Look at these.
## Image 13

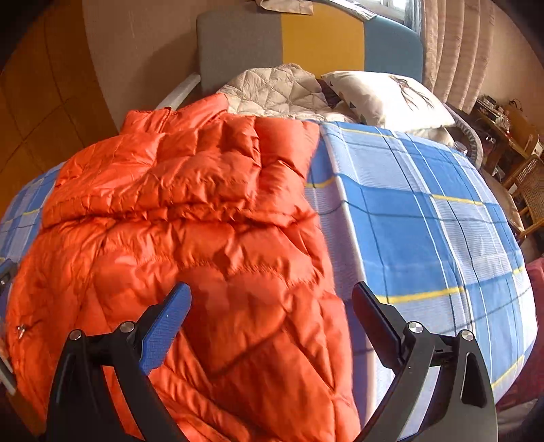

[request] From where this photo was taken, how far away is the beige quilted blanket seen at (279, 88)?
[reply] 64.2 cm
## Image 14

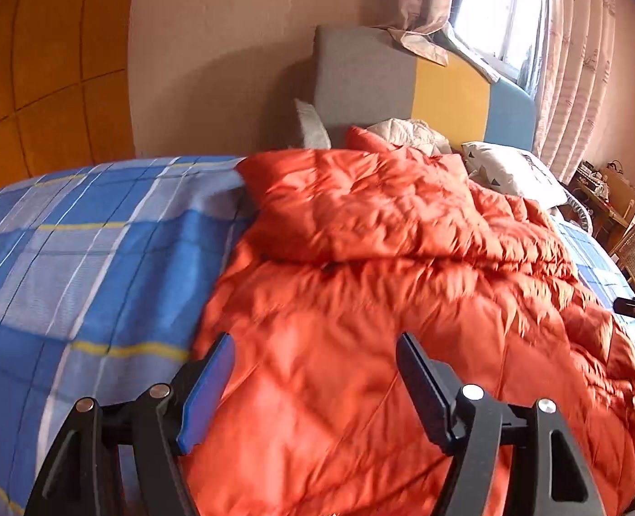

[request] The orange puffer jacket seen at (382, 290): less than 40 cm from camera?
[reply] yes
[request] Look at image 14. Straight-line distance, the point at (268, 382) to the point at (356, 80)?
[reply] 102.1 cm
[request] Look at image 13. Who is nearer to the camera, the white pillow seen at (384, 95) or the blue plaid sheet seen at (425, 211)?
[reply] the blue plaid sheet
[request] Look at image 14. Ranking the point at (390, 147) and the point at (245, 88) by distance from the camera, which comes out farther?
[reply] the point at (245, 88)
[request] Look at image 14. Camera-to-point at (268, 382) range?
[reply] 13.1 cm
